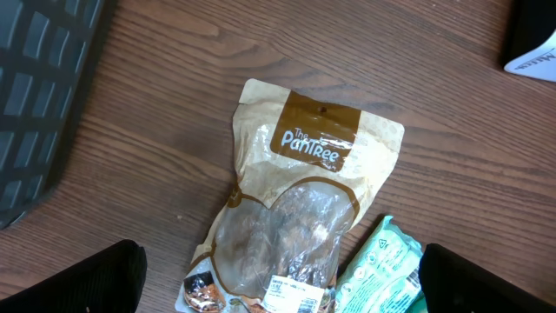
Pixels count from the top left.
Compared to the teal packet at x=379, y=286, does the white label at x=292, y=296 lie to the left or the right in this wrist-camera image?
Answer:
left
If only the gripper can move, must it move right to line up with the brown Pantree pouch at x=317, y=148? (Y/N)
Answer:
Y
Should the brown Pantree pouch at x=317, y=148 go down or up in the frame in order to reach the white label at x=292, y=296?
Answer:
down
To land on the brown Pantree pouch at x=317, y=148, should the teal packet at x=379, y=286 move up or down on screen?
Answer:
up
